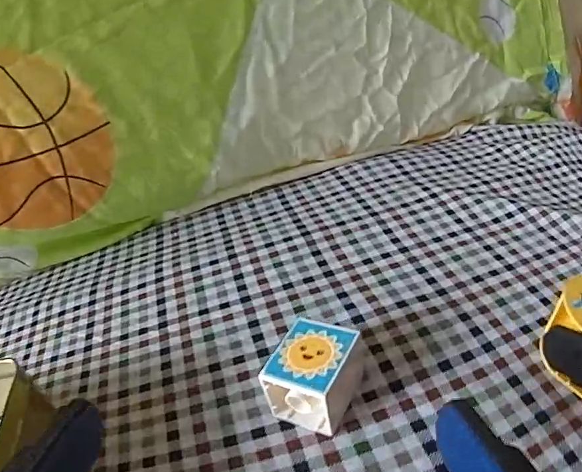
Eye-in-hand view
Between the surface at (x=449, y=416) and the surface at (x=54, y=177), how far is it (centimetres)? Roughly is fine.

about 30cm

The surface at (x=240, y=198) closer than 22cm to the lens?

nope

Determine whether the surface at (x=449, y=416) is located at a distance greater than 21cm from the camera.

nope

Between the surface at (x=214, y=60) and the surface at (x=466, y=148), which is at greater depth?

the surface at (x=466, y=148)

